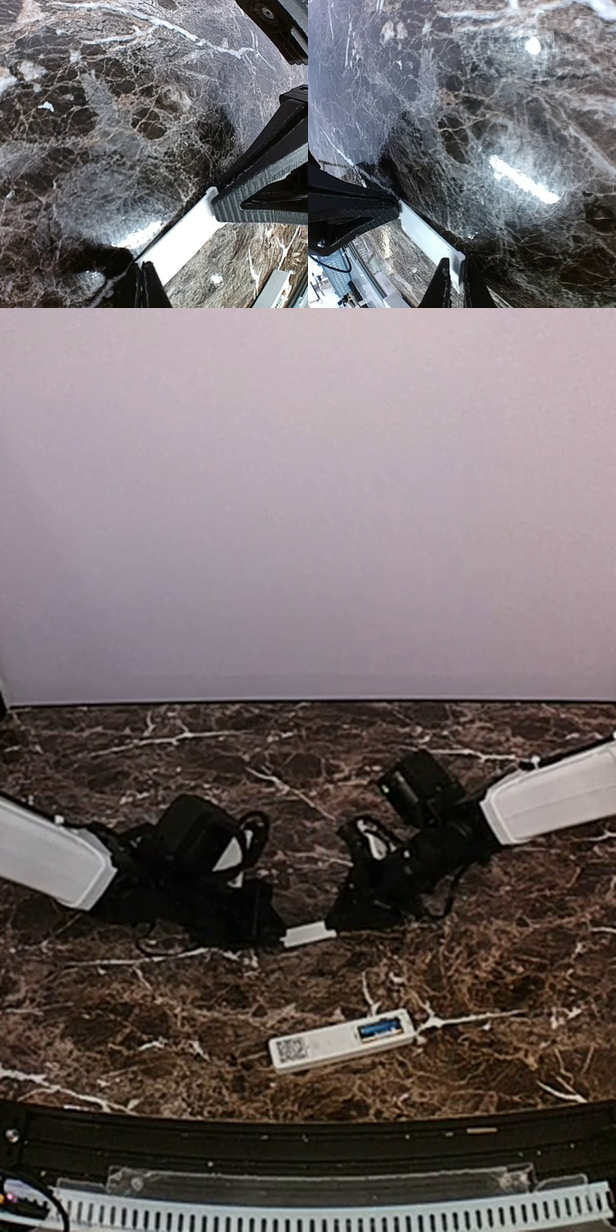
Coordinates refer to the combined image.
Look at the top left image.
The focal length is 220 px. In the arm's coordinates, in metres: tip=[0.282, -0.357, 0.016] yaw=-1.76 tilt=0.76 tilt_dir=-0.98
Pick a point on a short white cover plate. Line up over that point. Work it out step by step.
Short white cover plate: at (184, 239)
Where the gripper would land: (136, 267)
Offset right in the picture ≈ 0.029 m
Offset up in the picture ≈ 0.009 m
Picture right, in the arm's axes = (cos(yaw), sin(yaw)) = (cos(-1.76), sin(-1.76)) = (-0.188, -0.982)
Picture up, in the arm's axes = (-sin(yaw), cos(yaw)) = (0.982, -0.188)
Move = offset right × picture right + offset up × picture up = 0.029 × (-0.188, -0.982) + 0.009 × (0.982, -0.188) = (0.003, -0.030) m
Goal = tip + move = (0.282, -0.357) + (0.003, -0.030) = (0.285, -0.387) m
Length of the move = √(0.003² + (-0.030)²) = 0.030 m
Lined up already (within 0.02 m)? 0.030 ≥ 0.02, so no
